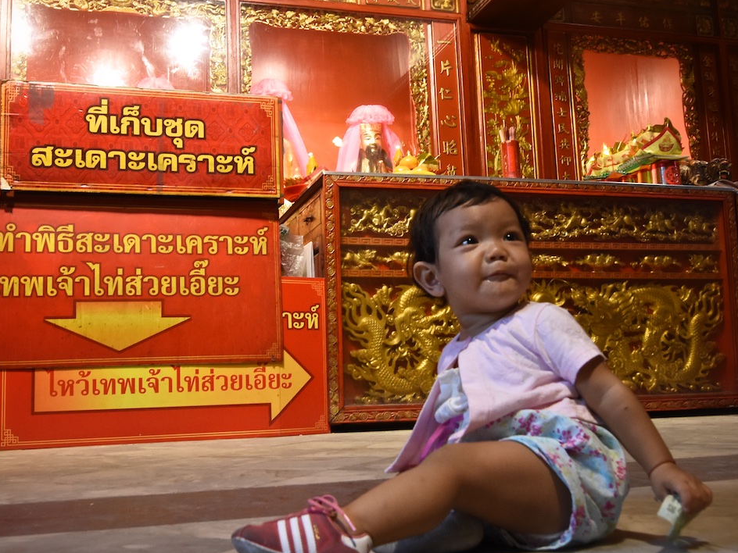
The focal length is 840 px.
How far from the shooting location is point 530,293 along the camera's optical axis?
12.2 ft

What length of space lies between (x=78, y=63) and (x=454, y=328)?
3.62 metres

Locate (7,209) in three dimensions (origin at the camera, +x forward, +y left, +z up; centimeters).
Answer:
(309, 134, 25)

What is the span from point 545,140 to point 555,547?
5.35 meters

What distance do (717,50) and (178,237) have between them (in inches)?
205

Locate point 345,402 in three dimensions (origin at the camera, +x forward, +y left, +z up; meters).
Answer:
(3.39, 0.09, -0.51)

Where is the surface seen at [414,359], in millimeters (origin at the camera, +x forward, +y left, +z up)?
(3513, -191, -346)

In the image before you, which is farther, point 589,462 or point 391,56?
point 391,56

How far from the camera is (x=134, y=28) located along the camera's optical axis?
582 cm

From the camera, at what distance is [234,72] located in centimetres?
572

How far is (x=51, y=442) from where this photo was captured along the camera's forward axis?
3.01 meters

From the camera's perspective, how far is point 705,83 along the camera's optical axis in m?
6.62

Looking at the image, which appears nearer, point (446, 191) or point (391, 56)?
point (446, 191)

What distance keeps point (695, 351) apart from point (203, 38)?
12.4 ft

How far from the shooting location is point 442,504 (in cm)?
95

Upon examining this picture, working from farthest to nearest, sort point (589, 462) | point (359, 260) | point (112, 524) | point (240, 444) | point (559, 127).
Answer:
point (559, 127)
point (359, 260)
point (240, 444)
point (112, 524)
point (589, 462)

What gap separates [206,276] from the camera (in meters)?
3.23

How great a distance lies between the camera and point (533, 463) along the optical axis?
104cm

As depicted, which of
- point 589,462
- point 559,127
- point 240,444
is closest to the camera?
point 589,462

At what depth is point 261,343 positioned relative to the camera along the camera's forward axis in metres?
3.26

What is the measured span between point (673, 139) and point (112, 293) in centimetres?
297

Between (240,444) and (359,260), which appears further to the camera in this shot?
(359,260)

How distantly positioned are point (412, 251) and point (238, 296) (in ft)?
6.60
